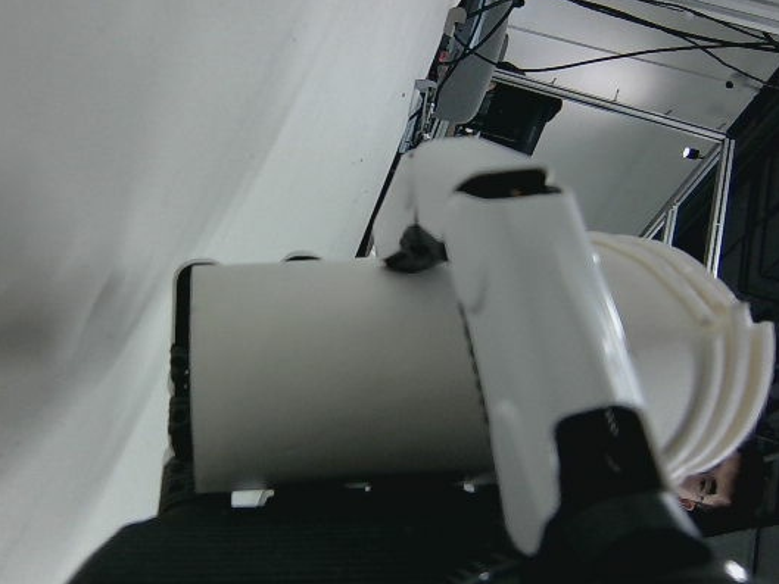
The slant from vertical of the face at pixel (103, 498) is 90°.
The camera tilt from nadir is 86°.
